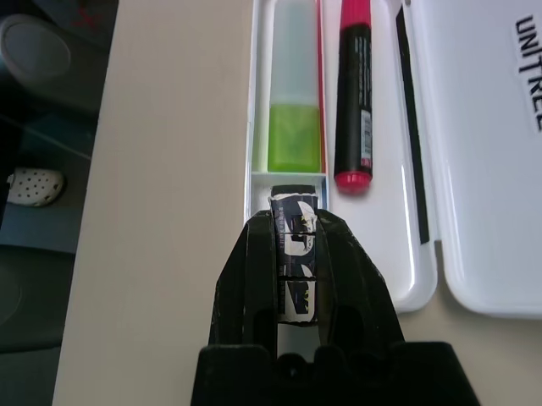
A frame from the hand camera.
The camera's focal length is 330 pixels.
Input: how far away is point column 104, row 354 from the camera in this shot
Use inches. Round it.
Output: 6 in.
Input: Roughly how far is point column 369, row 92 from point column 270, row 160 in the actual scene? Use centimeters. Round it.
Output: 6 cm.
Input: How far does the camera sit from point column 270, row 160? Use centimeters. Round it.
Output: 17 cm.
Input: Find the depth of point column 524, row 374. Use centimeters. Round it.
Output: 15 cm.
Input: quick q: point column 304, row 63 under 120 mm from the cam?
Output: No.
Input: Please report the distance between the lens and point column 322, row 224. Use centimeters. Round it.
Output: 11 cm.
